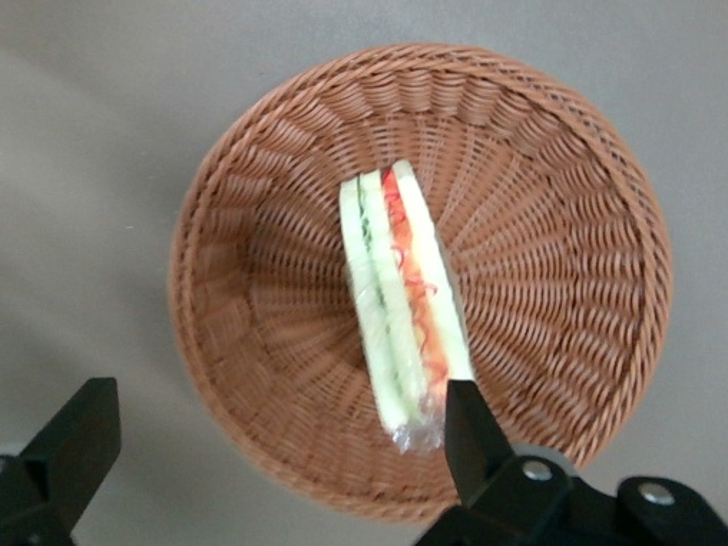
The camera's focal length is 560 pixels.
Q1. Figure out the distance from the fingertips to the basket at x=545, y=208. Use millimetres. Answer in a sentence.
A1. From the end effector fingertips to the basket it is 249 millimetres.

